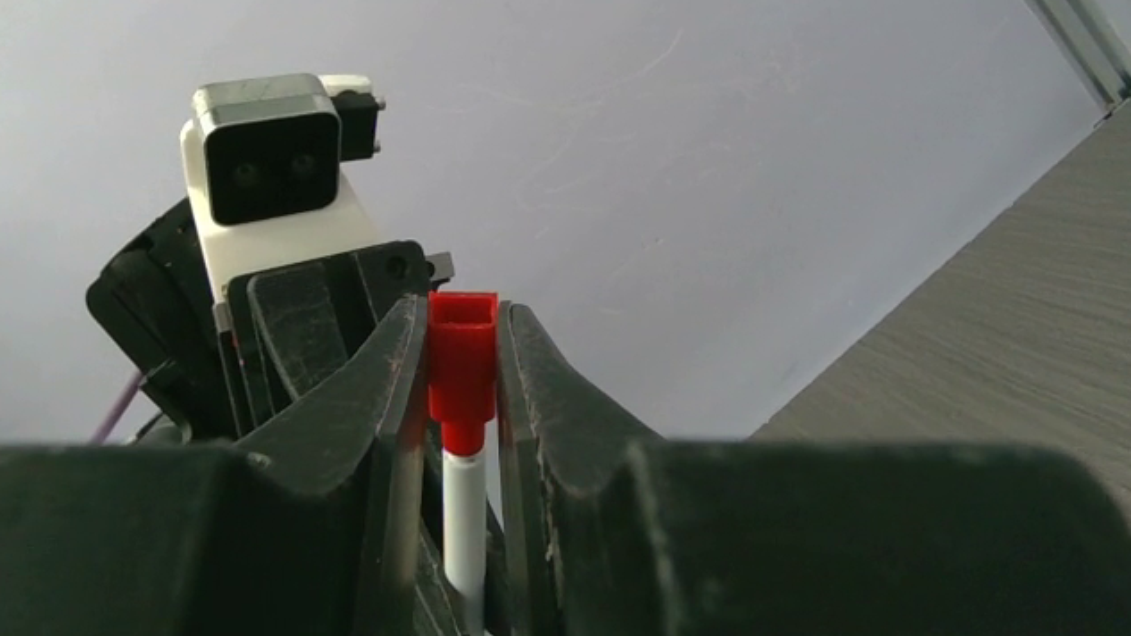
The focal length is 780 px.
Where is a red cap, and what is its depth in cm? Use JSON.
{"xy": [460, 311], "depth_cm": 14.2}
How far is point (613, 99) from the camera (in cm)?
69.0
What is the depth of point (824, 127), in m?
0.708
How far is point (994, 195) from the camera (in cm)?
73.0
